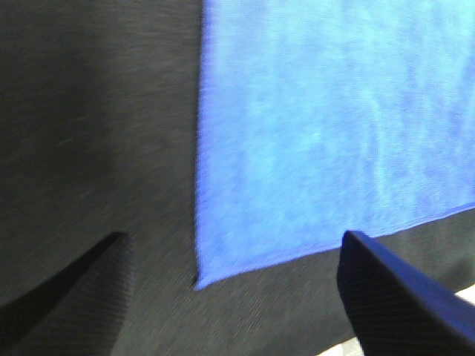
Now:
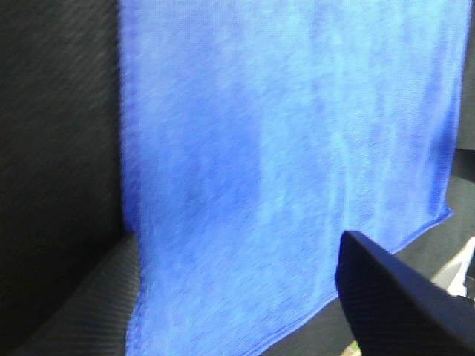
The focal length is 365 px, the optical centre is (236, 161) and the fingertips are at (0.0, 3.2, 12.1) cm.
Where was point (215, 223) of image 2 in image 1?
[262, 135]
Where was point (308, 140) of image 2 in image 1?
[340, 91]
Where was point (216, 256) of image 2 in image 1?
[263, 161]
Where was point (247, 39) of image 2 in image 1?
[288, 6]
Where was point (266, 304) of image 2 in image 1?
[303, 218]
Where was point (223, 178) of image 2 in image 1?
[269, 104]
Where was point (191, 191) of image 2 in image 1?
[244, 107]
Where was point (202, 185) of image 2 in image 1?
[253, 104]
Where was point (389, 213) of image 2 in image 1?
[427, 178]
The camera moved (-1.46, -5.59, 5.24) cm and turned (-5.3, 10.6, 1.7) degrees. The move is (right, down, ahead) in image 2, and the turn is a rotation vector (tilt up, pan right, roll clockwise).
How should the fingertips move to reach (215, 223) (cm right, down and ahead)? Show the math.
Match in image 1: (262, 135)
Lens distortion: small
Without the rotation = (262, 135) rotated by (5.3, -10.6, -1.7) degrees = (193, 101)
Parallax in y = 101 - 223 = -122 px
Pixels from centre = 101 - 161 = -60 px
Depth = (focal length * move down - pixels from centre * move ahead) / parallax = (365 * (-5.59) - (-60) * 5.24) / (-122) = (-2040.35 - (-314.4)) / (-122) = -1725.95 / (-122) = 14.1 cm
Right of the camera = (x - centre x) * depth / focal length = (215 - 236) * 14.1 / 365 = -0.8 cm
Down from the camera = (y - centre y) * depth / focal length = (223 - 161) * 14.1 / 365 = 2.4 cm
Offset = (right, down, depth) - fingertips = (-0.8, 2.4, 14.1) - (0.0, 3.2, 12.1) = (-0.8, -0.8, 2.0) cm
Between the fingers? no
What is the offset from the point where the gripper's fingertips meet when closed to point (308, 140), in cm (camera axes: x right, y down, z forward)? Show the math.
Match in image 1: (340, 91)
Lens distortion: small
Without the rotation = (340, 91) rotated by (5.3, -10.6, -1.7) degrees = (269, 56)
Parallax in y = 56 - 140 = -84 px
Pixels from centre = 56 - 161 = -105 px
Depth = (focal length * move down - pixels from centre * move ahead) / parallax = (365 * (-5.59) - (-105) * 5.24) / (-84) = (-2040.35 - (-550.2)) / (-84) = -1490.15 / (-84) = 17.7 cm
Right of the camera = (x - centre x) * depth / focal length = (308 - 236) * 17.7 / 365 = 3.5 cm
Down from the camera = (y - centre y) * depth / focal length = (140 - 161) * 17.7 / 365 = -1.0 cm
Offset = (right, down, depth) - fingertips = (3.5, -1.0, 17.7) - (0.0, 3.2, 12.1) = (3.5, -4.2, 5.6) cm
Between the fingers? no
